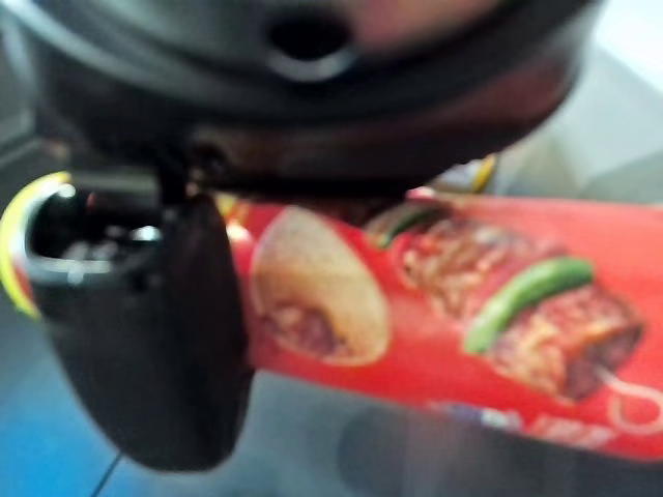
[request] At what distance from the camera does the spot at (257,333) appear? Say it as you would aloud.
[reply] nine centimetres
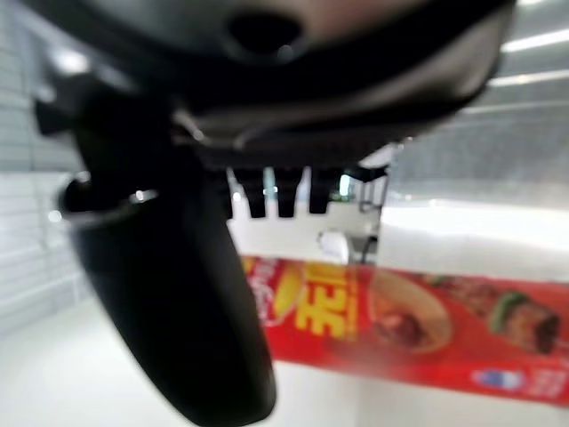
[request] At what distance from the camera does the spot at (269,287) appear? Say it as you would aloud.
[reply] thirteen centimetres
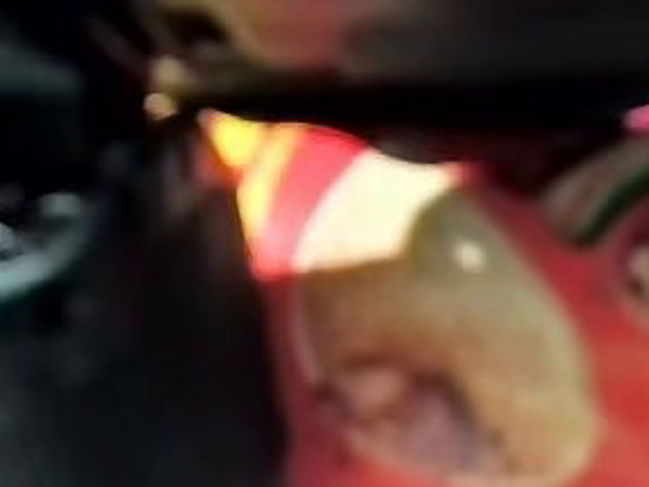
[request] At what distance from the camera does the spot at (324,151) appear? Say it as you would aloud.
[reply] nine centimetres
